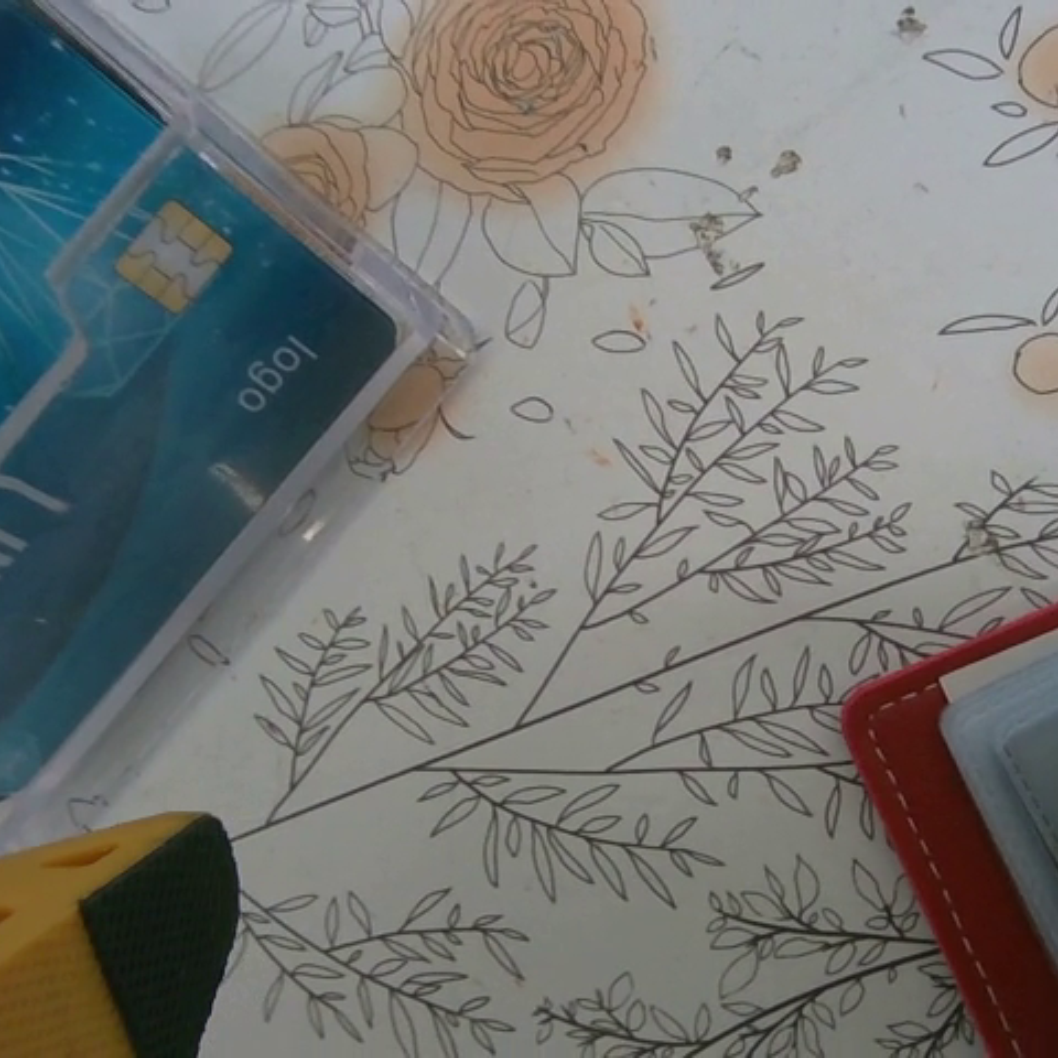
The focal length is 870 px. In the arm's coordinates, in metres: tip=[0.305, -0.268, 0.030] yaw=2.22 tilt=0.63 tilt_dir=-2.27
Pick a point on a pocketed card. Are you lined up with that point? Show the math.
Pocketed card: at (133, 402)
Spot straight below the gripper: (675, 820)
Gap right in the image ≈ -0.060 m
Gap up in the image ≈ 0.052 m
Image right, in the arm's axes = (cos(yaw), sin(yaw)) = (cos(2.22), sin(2.22)) = (-0.605, 0.797)
Image up, in the arm's axes = (-sin(yaw), cos(yaw)) = (-0.797, -0.605)
Move = gap right × image right + gap up × image up = -0.060 × (-0.605, 0.797) + 0.052 × (-0.797, -0.605) = (-0.005, -0.079) m
Goal = tip + move = (0.305, -0.268) + (-0.005, -0.079) = (0.300, -0.347) m
Distance to move = √((-0.005)² + (-0.079)²) = 0.079 m
Lined up (within 0.02 m)? 0.079 ≥ 0.02, so no
